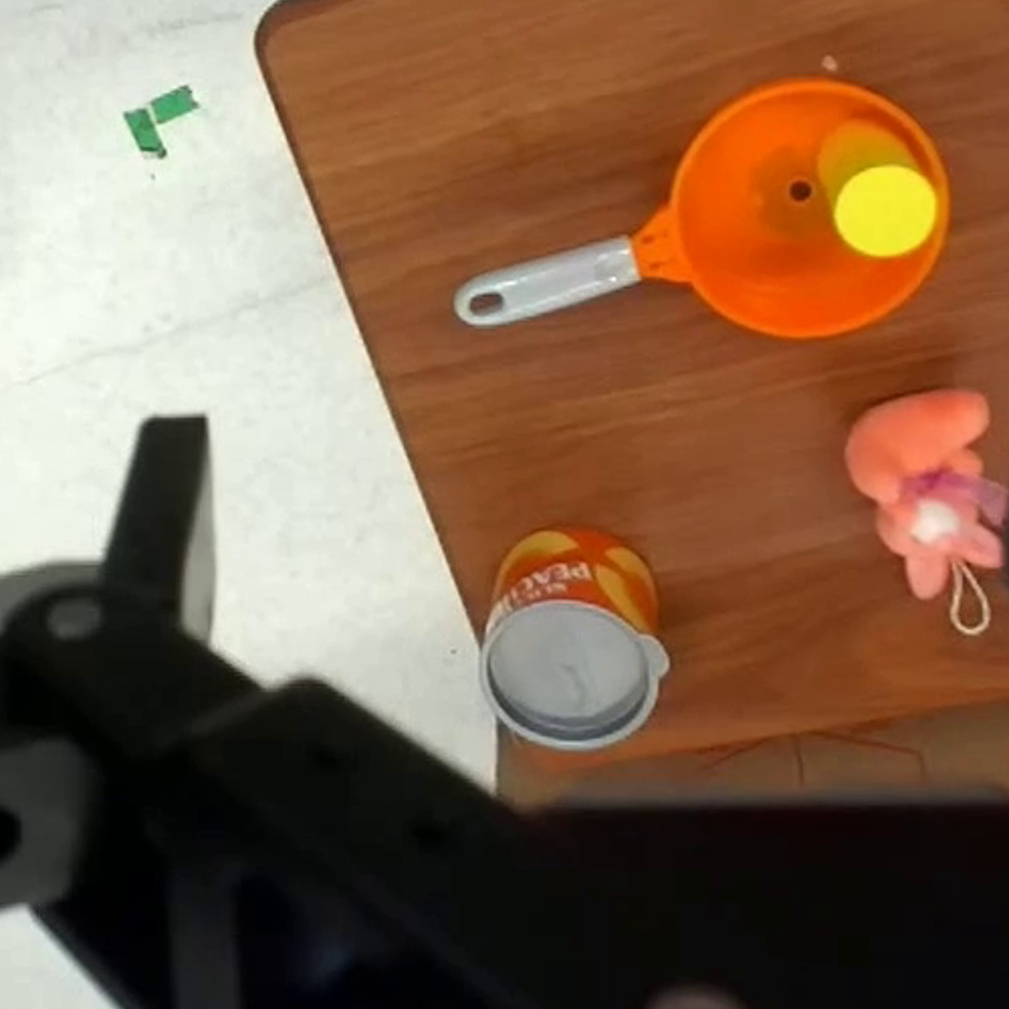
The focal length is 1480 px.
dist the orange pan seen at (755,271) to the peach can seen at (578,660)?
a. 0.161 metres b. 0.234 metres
a

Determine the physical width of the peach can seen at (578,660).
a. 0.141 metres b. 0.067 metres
b

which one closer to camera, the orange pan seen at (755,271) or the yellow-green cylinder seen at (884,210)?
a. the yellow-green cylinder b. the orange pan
a

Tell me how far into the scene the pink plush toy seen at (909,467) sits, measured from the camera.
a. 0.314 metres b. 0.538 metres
b

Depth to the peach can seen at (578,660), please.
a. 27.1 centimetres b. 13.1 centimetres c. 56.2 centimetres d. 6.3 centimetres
c

